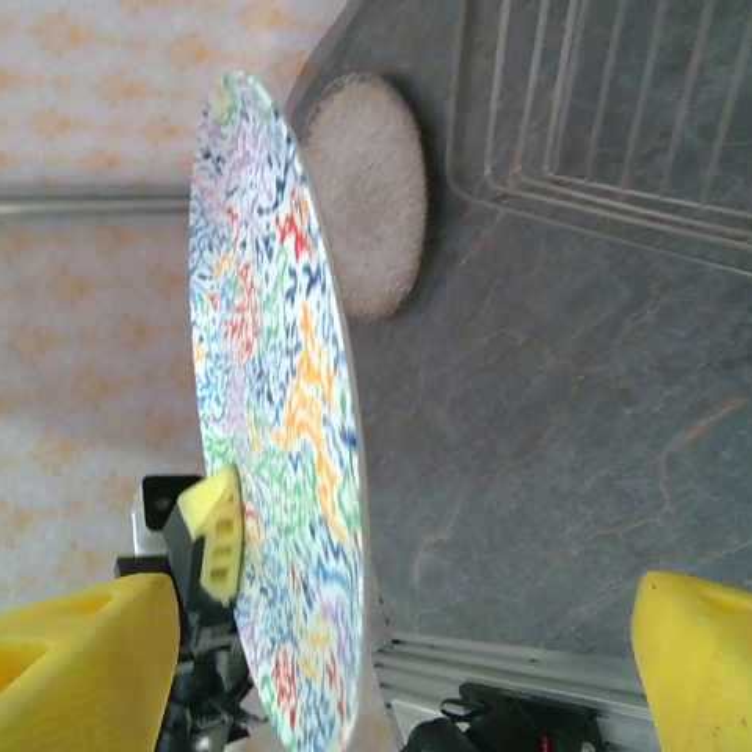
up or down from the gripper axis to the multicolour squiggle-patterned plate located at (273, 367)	Down.
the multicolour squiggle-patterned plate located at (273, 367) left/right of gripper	Left.
